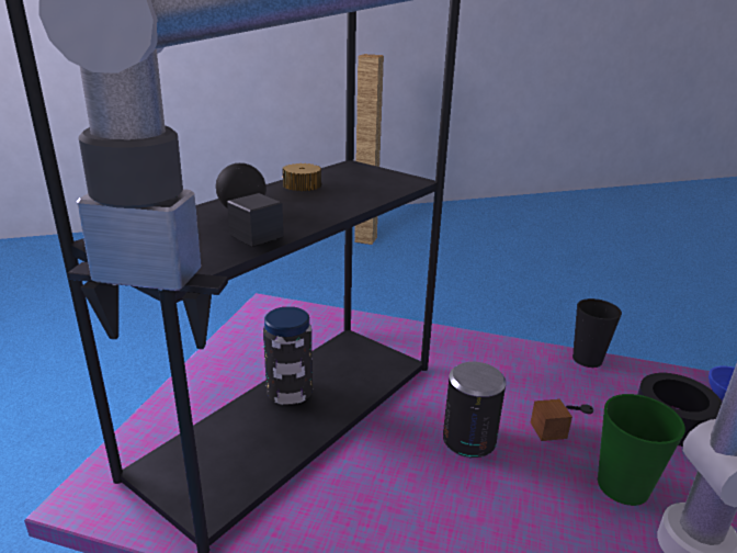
Question: Depth to the can at (473, 408), please.
[A] 8.0 inches [B] 55.3 inches [C] 29.0 inches [D] 15.2 inches
Answer: [C]

Question: Depth to the point at (303, 166), please.
[A] 14.2 inches [B] 30.8 inches [C] 3.0 inches [D] 6.5 inches
Answer: [B]

Question: Depth to the ball at (239, 182), please.
[A] 16.5 inches [B] 25.4 inches
Answer: [B]

Question: Depth to the point at (322, 372), please.
[A] 235.9 inches [B] 126.4 inches [C] 36.3 inches [D] 67.8 inches
Answer: [C]

Question: Depth to the jar at (287, 354), please.
[A] 52.3 inches [B] 31.6 inches
Answer: [B]

Question: Depth to the gear at (302, 177), please.
[A] 18.2 inches [B] 29.6 inches [C] 11.2 inches
Answer: [B]

Question: In this picture, how far from the camera is the point at (86, 258)?
[A] 22.6 inches [B] 36.7 inches
Answer: [A]

